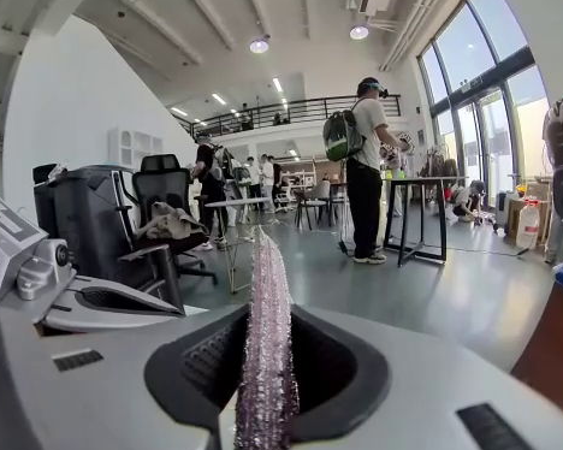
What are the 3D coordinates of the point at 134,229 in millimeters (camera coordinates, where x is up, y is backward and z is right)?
(-54, -1236, -1205)

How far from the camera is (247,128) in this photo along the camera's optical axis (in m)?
5.52

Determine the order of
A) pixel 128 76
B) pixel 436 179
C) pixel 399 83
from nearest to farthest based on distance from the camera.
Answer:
pixel 436 179 → pixel 128 76 → pixel 399 83

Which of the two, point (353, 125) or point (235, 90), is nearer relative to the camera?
point (353, 125)

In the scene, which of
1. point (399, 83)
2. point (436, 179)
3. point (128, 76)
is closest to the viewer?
point (436, 179)

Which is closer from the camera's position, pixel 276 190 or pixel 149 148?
pixel 149 148

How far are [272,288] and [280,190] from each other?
196.35 inches

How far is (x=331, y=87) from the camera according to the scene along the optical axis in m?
4.91

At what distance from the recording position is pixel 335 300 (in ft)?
3.76

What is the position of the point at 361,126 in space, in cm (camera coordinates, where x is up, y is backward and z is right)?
(78.1, -127.8, 65.4)

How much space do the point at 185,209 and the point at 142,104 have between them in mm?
2697

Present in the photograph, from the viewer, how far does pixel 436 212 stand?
3149 mm

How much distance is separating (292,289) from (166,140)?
3585 mm

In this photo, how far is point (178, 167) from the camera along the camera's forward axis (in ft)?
4.86

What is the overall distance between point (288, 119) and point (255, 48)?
2.38m

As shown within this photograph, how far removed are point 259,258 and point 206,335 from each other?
53 millimetres

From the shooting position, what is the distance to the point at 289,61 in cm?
462.6

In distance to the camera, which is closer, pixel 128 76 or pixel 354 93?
pixel 128 76

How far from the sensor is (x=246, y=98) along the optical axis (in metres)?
5.34

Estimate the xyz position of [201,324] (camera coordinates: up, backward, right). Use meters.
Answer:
(-0.045, -0.072, -0.035)

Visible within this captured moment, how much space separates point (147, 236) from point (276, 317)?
1521 millimetres

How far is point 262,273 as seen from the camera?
0.10m

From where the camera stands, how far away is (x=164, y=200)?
4.571 feet
